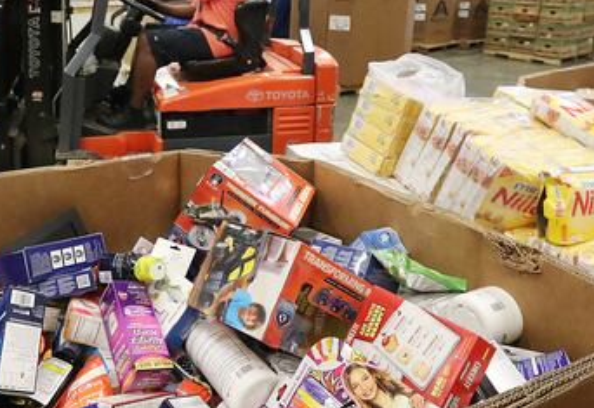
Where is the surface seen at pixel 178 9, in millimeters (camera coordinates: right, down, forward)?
(-725, -1182, 4343)

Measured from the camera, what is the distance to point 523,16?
10.2 meters

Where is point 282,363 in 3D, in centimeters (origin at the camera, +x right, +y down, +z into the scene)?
(-3, 34, 151)

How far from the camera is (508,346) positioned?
1.53 meters

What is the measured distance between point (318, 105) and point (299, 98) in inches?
5.2

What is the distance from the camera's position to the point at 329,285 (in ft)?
4.95

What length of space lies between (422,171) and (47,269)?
4.13ft

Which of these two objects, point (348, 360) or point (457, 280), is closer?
point (348, 360)

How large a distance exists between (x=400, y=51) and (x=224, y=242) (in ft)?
23.9

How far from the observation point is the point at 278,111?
168 inches

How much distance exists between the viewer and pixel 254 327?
4.90ft

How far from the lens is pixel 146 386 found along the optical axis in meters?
1.44

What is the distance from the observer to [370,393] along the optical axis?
1197mm

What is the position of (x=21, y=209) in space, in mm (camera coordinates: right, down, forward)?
(-734, 14, 1862)

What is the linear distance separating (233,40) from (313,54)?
478 millimetres

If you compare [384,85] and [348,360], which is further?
[384,85]

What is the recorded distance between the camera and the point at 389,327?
1.36m

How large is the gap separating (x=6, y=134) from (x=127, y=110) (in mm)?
766

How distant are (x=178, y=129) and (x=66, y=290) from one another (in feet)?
7.88

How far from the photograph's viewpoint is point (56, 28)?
4.09m

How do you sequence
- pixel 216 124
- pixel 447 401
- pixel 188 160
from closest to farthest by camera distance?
pixel 447 401 → pixel 188 160 → pixel 216 124

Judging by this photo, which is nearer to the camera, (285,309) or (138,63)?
(285,309)

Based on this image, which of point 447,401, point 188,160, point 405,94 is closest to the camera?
point 447,401
